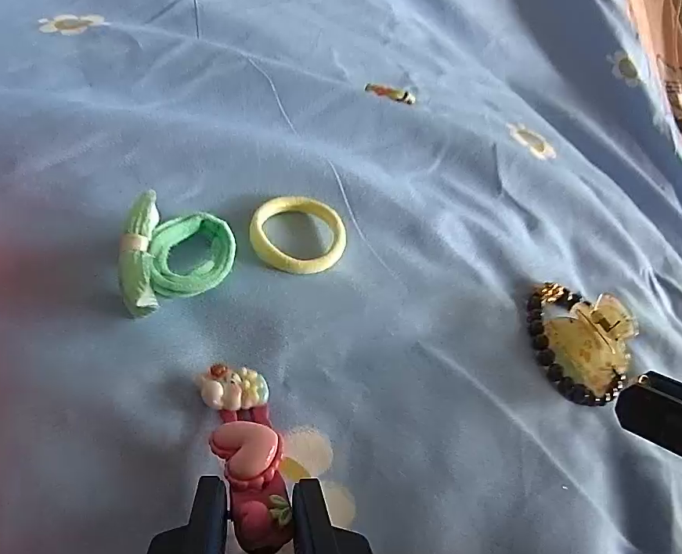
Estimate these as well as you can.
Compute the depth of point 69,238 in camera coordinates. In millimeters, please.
158
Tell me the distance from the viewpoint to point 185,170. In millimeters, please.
192
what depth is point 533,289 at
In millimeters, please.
227
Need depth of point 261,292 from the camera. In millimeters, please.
169
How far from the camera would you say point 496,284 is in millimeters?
218
